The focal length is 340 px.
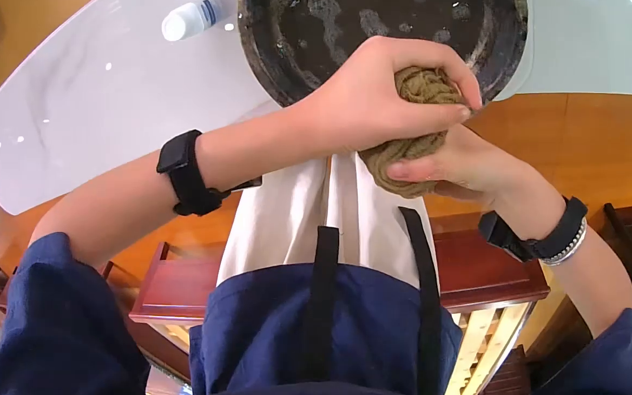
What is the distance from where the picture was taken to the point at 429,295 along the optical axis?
1.375 ft

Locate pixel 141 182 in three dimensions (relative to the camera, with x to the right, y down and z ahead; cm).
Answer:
(-11.3, -1.2, 19.5)

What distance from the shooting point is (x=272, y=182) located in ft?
1.966

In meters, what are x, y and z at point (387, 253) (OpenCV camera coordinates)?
(0.100, 0.078, 0.456)

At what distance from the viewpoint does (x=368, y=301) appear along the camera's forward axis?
40.1cm

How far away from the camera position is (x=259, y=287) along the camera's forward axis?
1.337 ft

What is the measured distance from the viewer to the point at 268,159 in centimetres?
20.3

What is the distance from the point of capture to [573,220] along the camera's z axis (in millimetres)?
222

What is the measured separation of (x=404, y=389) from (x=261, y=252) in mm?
283

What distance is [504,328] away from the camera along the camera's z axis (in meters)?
1.226

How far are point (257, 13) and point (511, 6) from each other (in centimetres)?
34.2

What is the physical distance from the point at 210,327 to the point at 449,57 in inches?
16.02

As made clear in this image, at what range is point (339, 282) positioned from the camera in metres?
0.417

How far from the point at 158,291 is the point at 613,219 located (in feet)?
7.557

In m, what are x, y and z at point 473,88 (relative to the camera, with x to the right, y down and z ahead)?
(0.100, -0.072, 0.189)

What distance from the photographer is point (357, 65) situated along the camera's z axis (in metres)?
0.190
